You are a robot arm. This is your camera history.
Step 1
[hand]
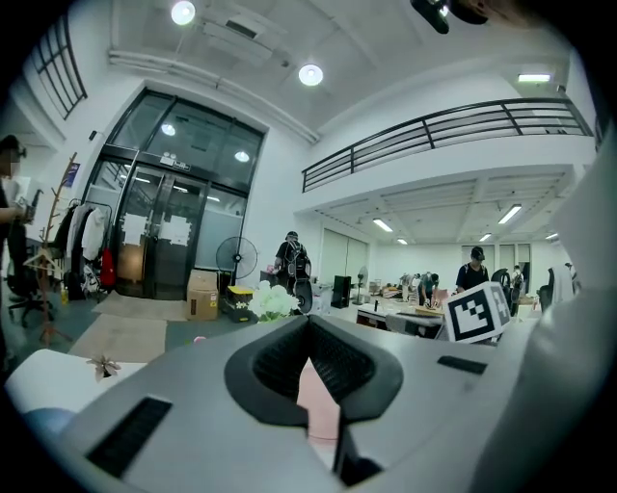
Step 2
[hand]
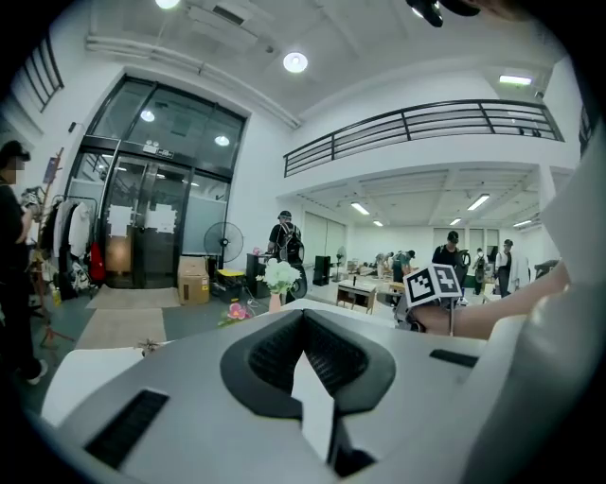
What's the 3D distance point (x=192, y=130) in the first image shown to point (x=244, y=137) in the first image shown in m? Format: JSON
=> {"answer_m": 1.46}
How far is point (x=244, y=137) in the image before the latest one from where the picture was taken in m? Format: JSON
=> {"answer_m": 3.45}
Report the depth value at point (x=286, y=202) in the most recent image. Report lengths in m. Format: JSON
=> {"answer_m": 4.42}
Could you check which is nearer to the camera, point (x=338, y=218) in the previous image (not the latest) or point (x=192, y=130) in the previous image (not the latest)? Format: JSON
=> {"answer": "point (x=192, y=130) in the previous image (not the latest)"}
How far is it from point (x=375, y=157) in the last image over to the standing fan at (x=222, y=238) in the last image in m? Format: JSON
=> {"answer_m": 3.32}
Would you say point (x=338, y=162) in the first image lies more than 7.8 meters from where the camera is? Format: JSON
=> {"answer": false}
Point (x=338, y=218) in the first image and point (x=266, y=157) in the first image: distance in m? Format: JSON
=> {"answer_m": 3.10}
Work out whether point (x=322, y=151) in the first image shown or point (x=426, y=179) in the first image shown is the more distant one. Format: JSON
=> {"answer": "point (x=322, y=151) in the first image shown"}
